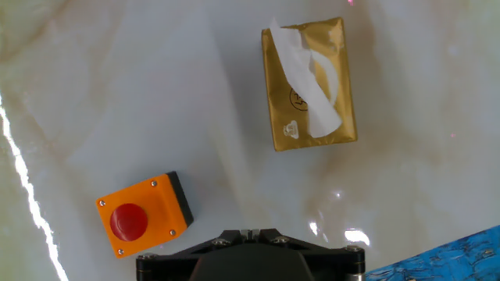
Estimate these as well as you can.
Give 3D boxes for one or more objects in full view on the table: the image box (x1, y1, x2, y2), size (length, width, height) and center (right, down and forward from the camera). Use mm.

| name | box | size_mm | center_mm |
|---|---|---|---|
| orange emergency stop button | [95, 172, 194, 258] | [84, 71, 86] | [-120, 85, 414] |

